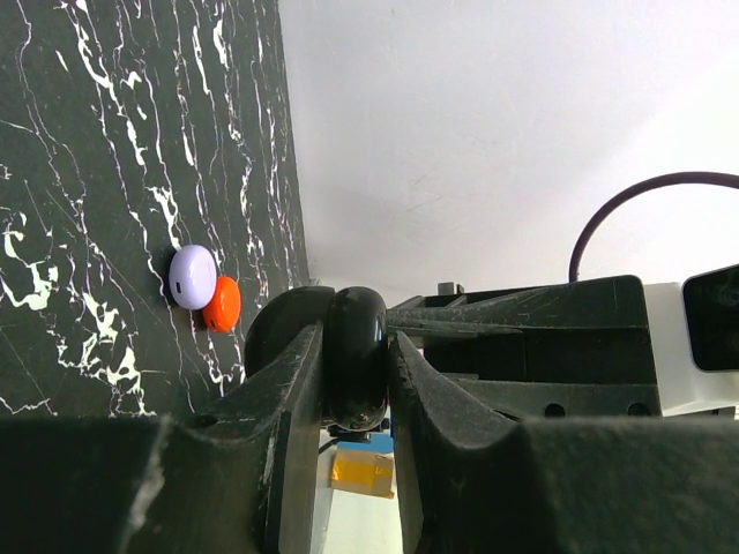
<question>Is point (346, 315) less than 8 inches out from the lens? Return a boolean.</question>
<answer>True</answer>
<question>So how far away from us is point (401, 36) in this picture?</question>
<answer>25.3 inches</answer>
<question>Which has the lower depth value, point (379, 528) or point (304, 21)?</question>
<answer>Point (304, 21)</answer>
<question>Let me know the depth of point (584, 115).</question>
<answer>26.2 inches</answer>
